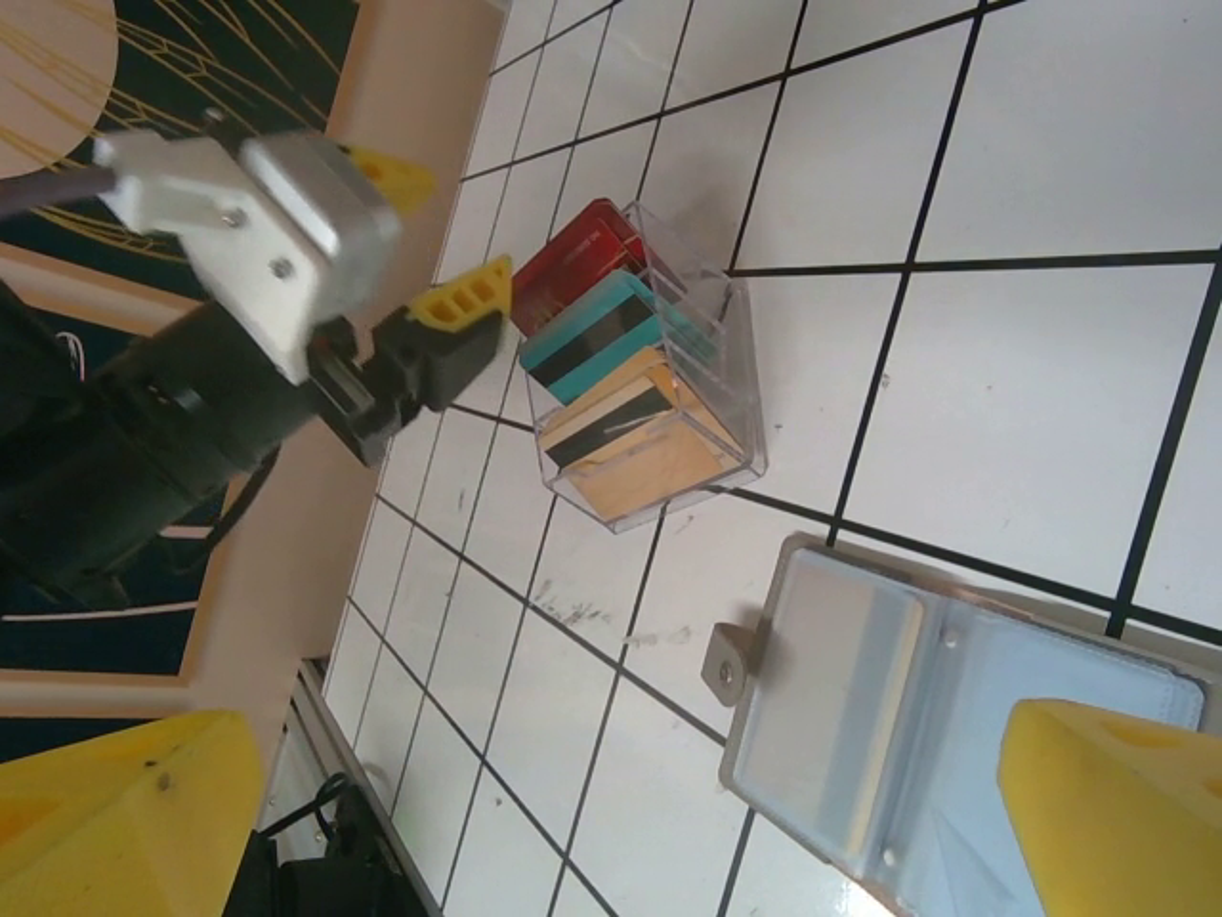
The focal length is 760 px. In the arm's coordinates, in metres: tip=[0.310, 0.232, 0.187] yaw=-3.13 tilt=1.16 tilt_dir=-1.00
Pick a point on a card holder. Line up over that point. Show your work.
Card holder: at (955, 736)
Where the gripper would land: (1159, 768)
Offset right in the picture ≈ -0.048 m
Offset up in the picture ≈ 0.012 m
Picture right, in the arm's axes = (cos(yaw), sin(yaw)) = (cos(-3.13), sin(-3.13)) = (-1.000, -0.012)
Picture up, in the arm's axes = (-sin(yaw), cos(yaw)) = (0.012, -1.000)
Move = offset right × picture right + offset up × picture up = -0.048 × (-1.000, -0.012) + 0.012 × (0.012, -1.000) = (0.048, -0.011) m
New position = tip + move = (0.310, 0.232) + (0.048, -0.011) = (0.358, 0.221) m
Distance to move = √(0.048² + (-0.011)²) = 0.049 m
Lined up before moving (within 0.02 m)? 0.049 ≥ 0.02, so no
